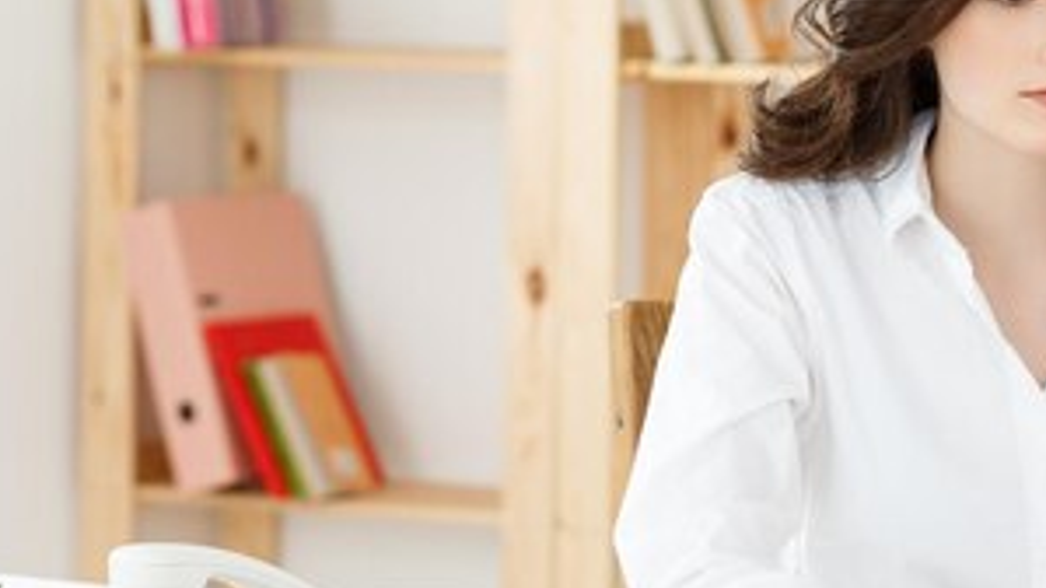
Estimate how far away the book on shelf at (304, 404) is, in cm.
457.0
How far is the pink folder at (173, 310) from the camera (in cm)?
453.1
